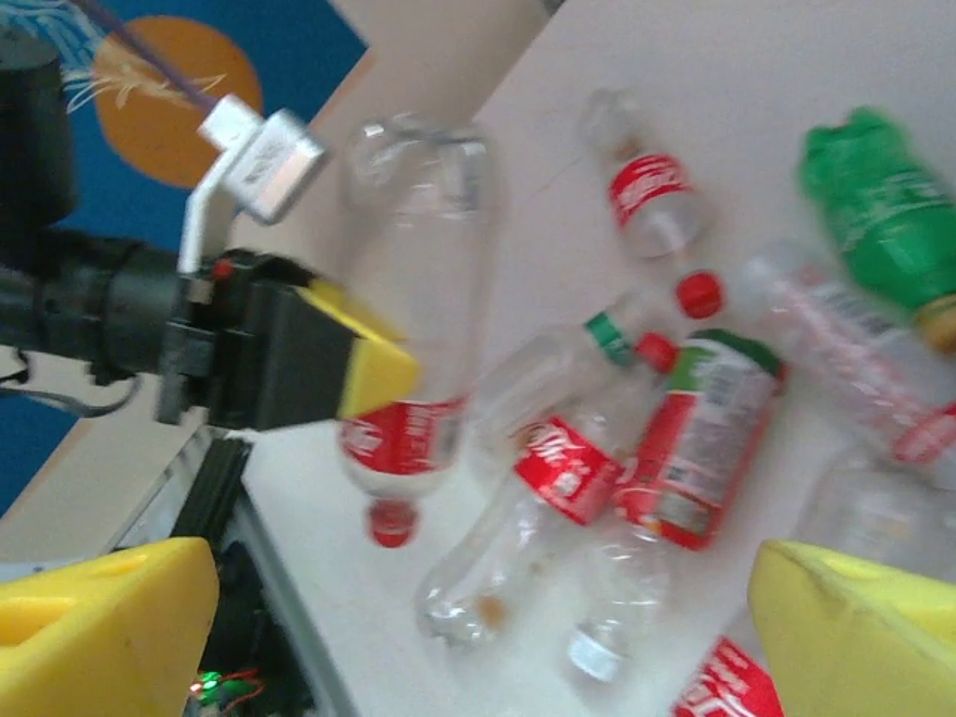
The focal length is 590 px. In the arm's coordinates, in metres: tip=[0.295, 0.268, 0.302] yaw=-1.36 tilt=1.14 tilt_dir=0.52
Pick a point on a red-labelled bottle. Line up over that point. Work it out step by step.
Red-labelled bottle: at (416, 269)
Where the gripper would land: (787, 687)
Gap right in the image ≈ -0.070 m
Gap up in the image ≈ 0.139 m
Image right, in the arm's axes = (cos(yaw), sin(yaw)) = (cos(-1.36), sin(-1.36)) = (0.209, -0.978)
Image up, in the arm's axes = (-sin(yaw), cos(yaw)) = (0.978, 0.209)
Move = gap right × image right + gap up × image up = -0.070 × (0.209, -0.978) + 0.139 × (0.978, 0.209) = (0.121, 0.098) m
Goal = tip + move = (0.295, 0.268) + (0.121, 0.098) = (0.416, 0.366) m
Length of the move = √(0.121² + 0.098²) = 0.156 m
Lined up before the move (within 0.02 m)? 0.156 ≥ 0.02, so no
